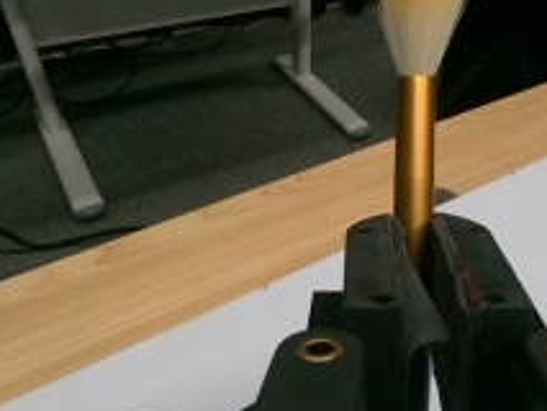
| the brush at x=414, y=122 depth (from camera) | 11.0 cm |
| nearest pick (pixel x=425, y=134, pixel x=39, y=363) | Pixel x=425, y=134 |
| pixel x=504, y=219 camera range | 35.0 cm |
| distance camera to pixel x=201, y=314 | 33.3 cm |
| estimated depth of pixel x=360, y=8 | 215.8 cm |
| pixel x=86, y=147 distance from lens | 159.0 cm |
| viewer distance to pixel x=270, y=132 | 162.4 cm |
